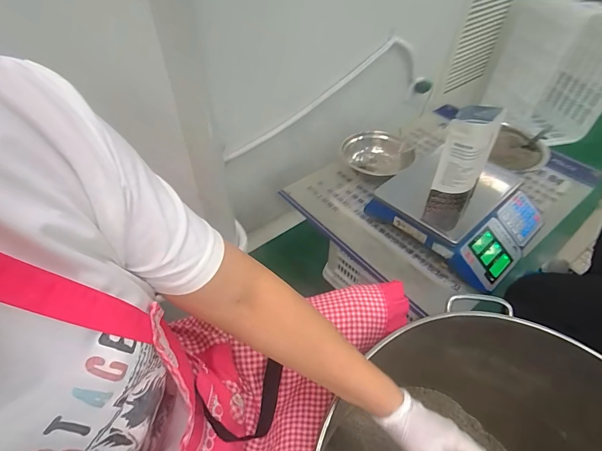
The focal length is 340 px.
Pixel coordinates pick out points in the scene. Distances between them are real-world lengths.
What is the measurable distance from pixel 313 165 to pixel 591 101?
1713 millimetres

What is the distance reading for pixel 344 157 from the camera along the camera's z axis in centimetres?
103.1

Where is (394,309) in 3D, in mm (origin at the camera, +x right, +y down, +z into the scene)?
(156, 141, 577)

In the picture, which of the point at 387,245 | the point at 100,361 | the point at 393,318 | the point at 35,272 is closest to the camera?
the point at 35,272

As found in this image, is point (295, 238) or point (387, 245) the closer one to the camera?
point (387, 245)

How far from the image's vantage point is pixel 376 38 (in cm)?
103.7

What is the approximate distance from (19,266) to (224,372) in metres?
0.349

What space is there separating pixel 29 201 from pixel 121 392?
0.464 feet

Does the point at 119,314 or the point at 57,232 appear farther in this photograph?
the point at 119,314

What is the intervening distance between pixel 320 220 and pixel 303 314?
20.09 inches

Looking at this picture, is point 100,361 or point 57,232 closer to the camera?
point 57,232

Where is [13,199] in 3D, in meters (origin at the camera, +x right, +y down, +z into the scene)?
(-0.157, -0.014, 0.187)

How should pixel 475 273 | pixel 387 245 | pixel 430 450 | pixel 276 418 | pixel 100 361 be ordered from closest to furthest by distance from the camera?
pixel 100 361 → pixel 430 450 → pixel 276 418 → pixel 475 273 → pixel 387 245

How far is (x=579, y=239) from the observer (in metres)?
1.073

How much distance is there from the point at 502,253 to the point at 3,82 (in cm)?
84.0

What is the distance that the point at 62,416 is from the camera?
0.208 meters

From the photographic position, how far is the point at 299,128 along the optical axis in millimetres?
1081

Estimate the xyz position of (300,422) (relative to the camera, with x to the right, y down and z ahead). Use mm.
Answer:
(0, 309, 538)

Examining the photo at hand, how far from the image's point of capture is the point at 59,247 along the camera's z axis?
0.205 m

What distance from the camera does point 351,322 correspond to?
1.842ft

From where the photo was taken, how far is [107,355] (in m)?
0.232

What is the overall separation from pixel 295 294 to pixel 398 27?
120.2 centimetres

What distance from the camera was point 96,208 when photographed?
22.6cm
